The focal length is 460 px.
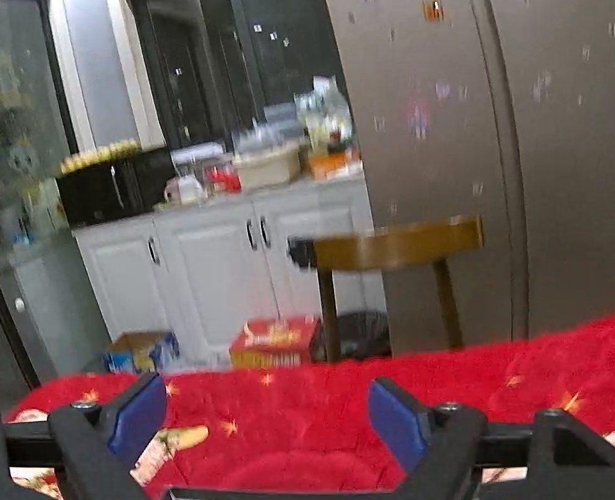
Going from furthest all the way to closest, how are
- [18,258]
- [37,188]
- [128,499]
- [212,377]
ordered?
1. [37,188]
2. [18,258]
3. [212,377]
4. [128,499]

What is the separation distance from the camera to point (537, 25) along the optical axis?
108.1 centimetres

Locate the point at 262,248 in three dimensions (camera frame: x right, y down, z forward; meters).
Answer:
(-0.180, -0.007, 1.842)

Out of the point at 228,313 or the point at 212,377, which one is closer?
the point at 212,377

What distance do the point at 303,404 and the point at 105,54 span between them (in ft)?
7.464

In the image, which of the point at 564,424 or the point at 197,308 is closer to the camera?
the point at 564,424

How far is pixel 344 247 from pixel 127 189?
1209 millimetres

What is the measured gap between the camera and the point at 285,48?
2.044 m

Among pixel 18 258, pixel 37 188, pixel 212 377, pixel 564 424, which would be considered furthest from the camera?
pixel 37 188

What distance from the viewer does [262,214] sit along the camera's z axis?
70.94 inches

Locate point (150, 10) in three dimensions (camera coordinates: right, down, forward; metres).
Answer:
(-0.793, -1.264, 2.098)

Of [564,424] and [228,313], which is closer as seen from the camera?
[564,424]

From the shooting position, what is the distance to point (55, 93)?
212.7 centimetres

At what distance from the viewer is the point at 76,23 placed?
2.079m

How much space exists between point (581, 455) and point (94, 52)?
8.524ft

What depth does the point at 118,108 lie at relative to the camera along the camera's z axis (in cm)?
220.1

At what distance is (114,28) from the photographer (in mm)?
2052

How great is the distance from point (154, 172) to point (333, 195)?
85.6cm

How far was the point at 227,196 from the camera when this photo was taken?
185.1 centimetres

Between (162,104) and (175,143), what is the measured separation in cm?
22.2

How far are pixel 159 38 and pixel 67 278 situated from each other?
132.6 cm

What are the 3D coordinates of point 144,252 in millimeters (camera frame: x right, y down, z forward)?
(-710, 9, 1951)

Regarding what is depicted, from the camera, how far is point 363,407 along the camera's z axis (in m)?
0.460
